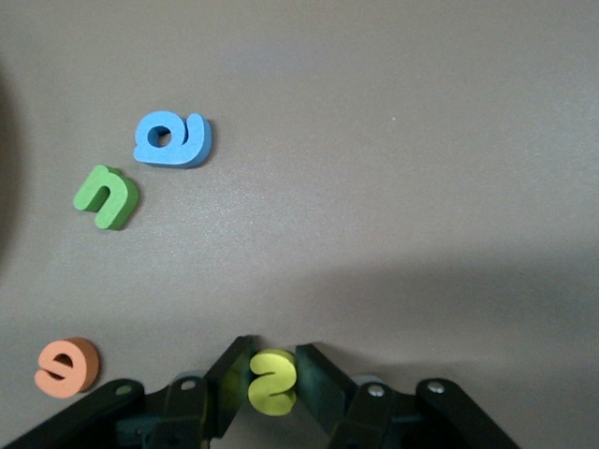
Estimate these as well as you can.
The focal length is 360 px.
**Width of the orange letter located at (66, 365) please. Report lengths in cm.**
2.9 cm.

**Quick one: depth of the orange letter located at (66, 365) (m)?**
0.163 m.

